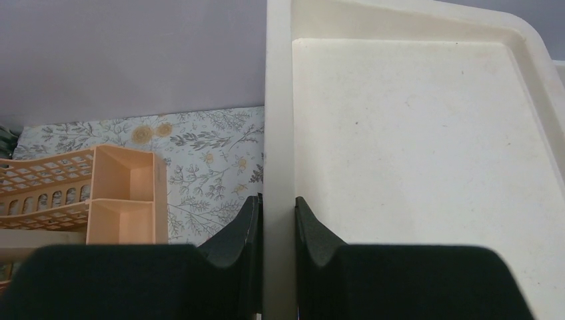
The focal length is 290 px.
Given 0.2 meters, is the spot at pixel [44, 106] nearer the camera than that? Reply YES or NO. NO
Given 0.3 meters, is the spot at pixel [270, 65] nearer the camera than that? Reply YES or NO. YES
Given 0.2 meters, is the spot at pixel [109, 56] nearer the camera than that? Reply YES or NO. NO
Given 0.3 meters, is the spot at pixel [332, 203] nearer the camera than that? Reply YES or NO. YES
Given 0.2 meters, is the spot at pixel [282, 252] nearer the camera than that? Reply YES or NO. YES
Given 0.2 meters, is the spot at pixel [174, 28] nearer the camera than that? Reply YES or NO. NO
